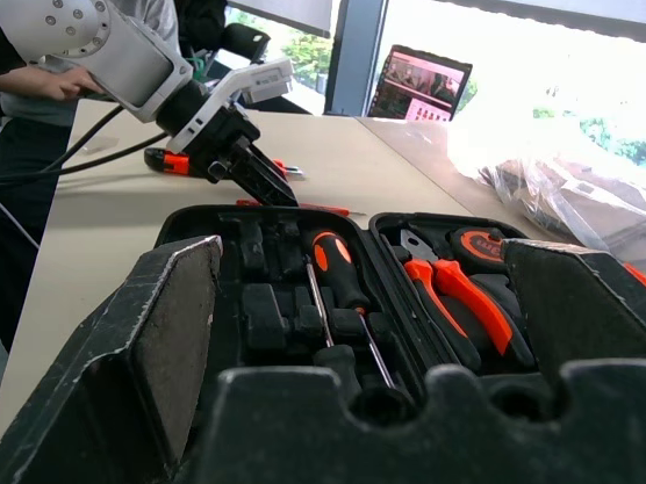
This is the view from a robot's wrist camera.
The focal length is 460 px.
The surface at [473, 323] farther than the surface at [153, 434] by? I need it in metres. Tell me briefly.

It's 0.220m deeper.

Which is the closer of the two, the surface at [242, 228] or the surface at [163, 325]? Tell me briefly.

The surface at [163, 325] is the nearer one.

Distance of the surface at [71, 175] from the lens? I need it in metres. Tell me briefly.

About 0.397m from the camera.

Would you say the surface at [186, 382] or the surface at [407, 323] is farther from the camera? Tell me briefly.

That's the surface at [407, 323].

